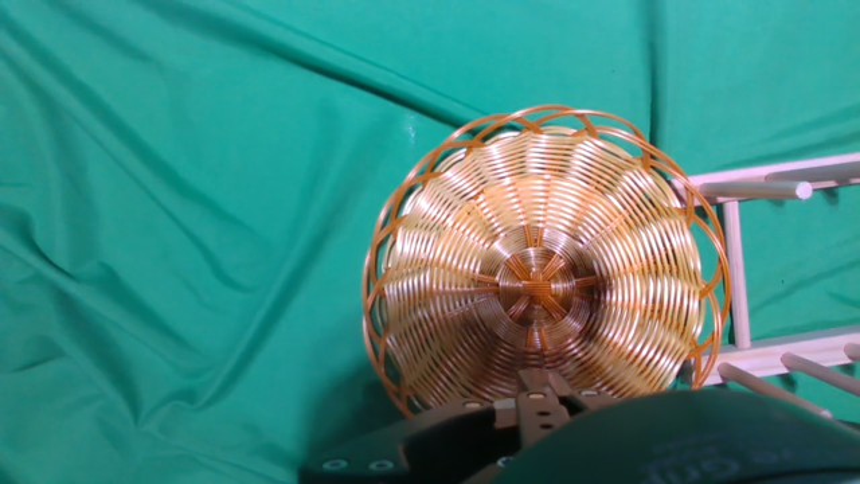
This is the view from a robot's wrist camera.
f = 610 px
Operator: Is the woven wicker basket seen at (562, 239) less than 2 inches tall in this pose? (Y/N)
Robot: Y
